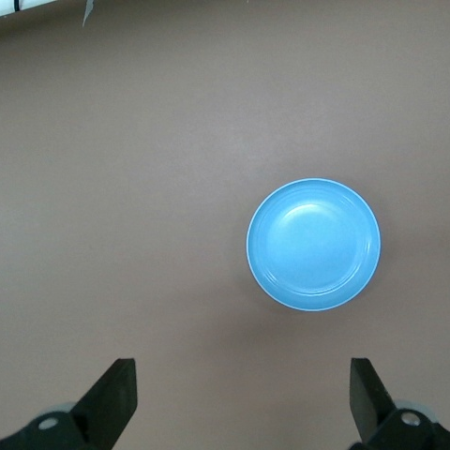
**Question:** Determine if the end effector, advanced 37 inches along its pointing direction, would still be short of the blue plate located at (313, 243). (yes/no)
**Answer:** no

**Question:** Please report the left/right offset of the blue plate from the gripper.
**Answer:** right by 3.1 inches

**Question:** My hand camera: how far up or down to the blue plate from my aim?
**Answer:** up by 0.3 inches

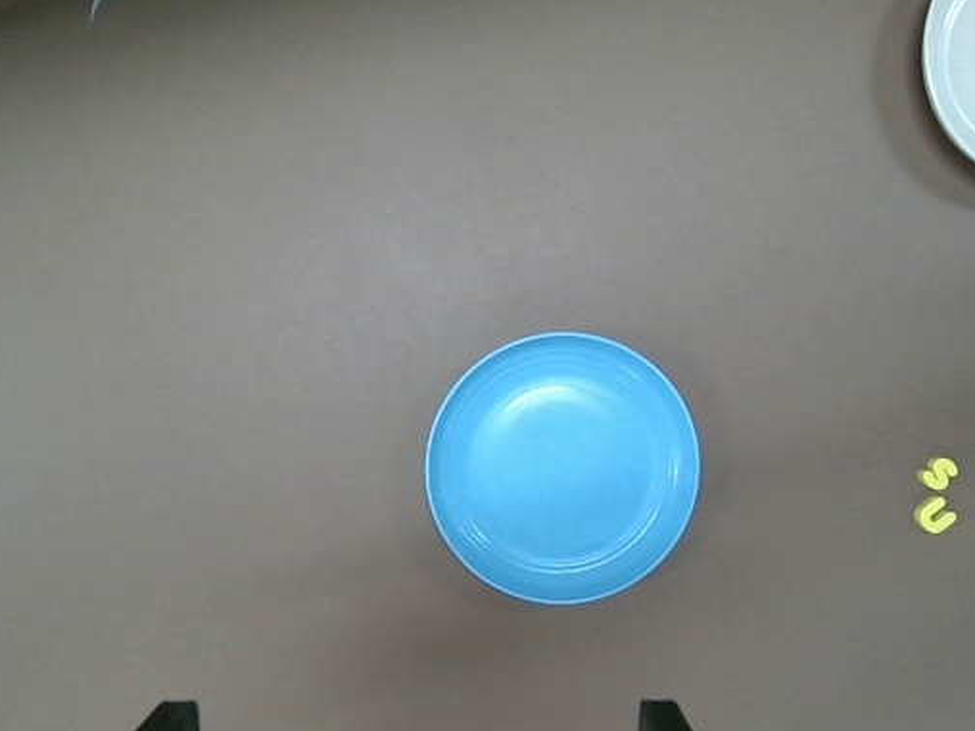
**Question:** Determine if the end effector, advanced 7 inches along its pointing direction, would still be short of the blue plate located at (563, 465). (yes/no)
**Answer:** yes

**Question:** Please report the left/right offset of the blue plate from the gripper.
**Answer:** right by 3.1 inches

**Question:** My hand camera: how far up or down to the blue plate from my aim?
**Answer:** up by 0.3 inches

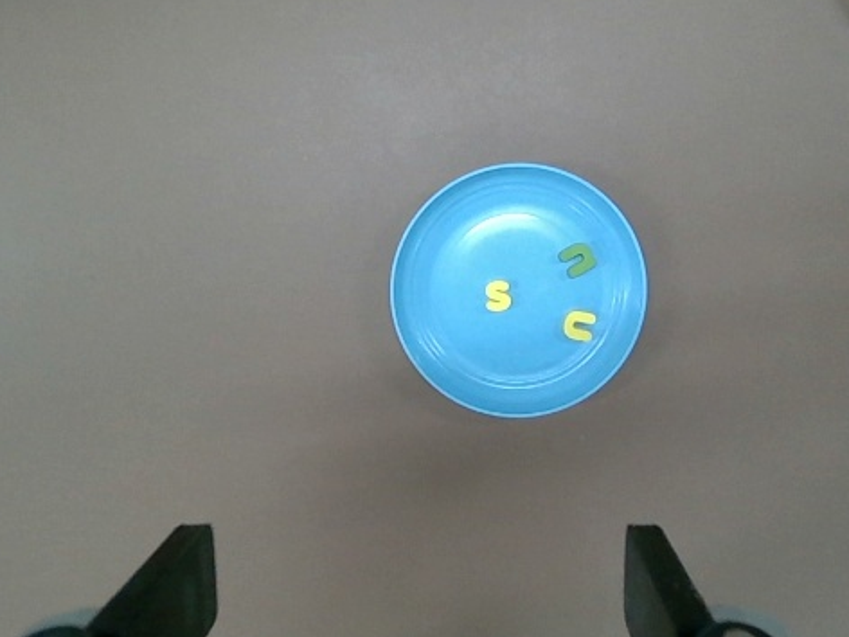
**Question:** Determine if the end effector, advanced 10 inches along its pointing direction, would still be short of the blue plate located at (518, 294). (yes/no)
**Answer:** yes

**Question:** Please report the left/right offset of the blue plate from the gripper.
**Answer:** right by 2.0 inches

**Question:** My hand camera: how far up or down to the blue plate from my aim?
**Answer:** up by 0.5 inches

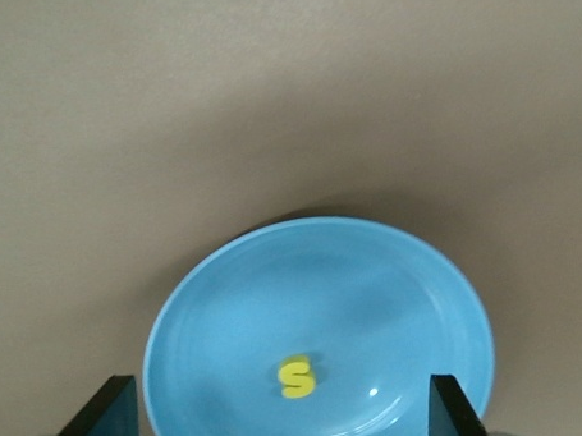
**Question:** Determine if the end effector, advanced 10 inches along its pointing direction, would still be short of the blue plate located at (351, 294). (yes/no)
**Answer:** no

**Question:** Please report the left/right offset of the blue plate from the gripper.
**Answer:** right by 1.2 inches

